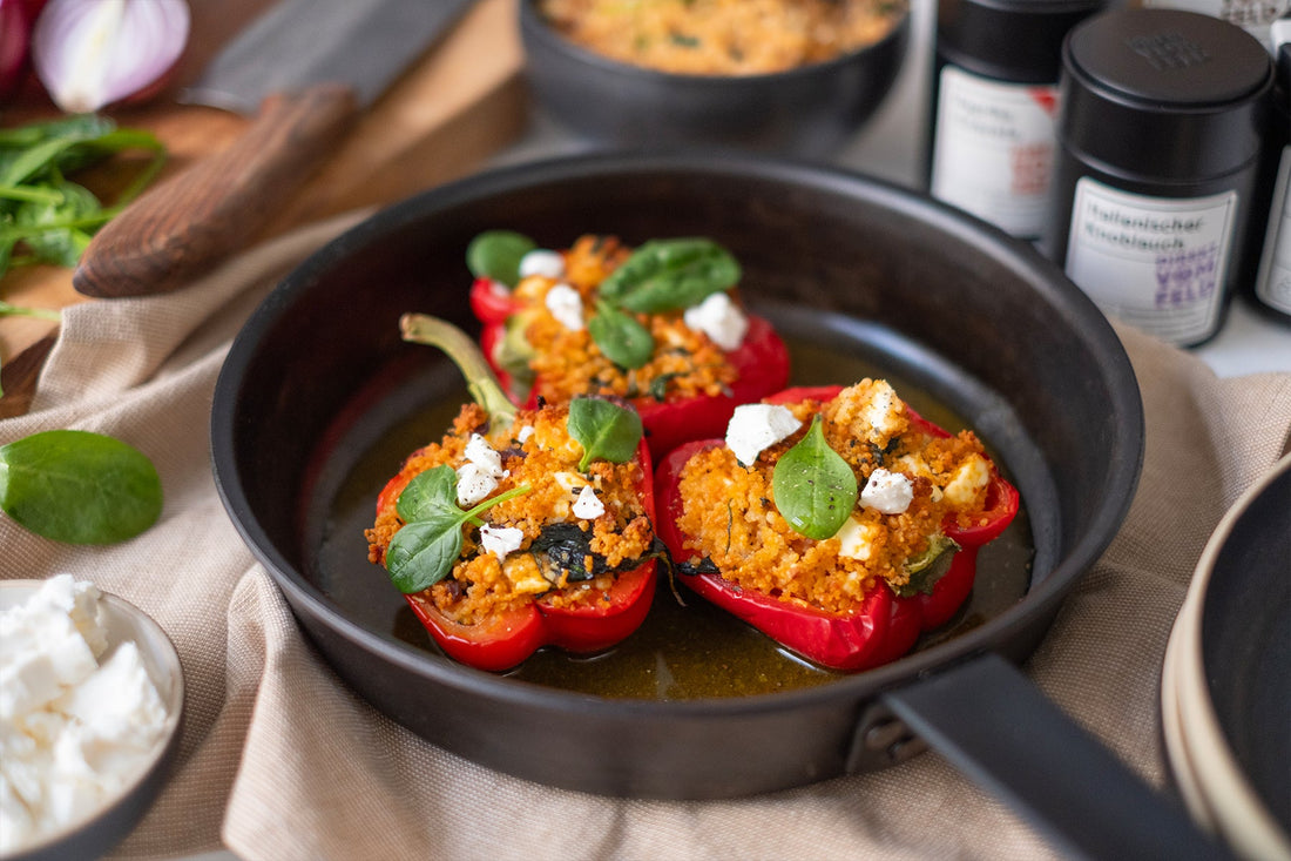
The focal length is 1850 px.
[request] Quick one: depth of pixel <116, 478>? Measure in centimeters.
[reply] 56.1 cm
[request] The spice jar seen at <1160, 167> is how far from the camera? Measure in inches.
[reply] 22.5 in
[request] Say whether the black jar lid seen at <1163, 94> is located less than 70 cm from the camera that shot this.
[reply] Yes
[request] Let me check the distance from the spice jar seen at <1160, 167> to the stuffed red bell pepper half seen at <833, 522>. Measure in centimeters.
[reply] 16.7 cm
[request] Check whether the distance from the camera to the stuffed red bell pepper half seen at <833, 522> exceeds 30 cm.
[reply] Yes
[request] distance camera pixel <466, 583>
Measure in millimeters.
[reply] 513 mm
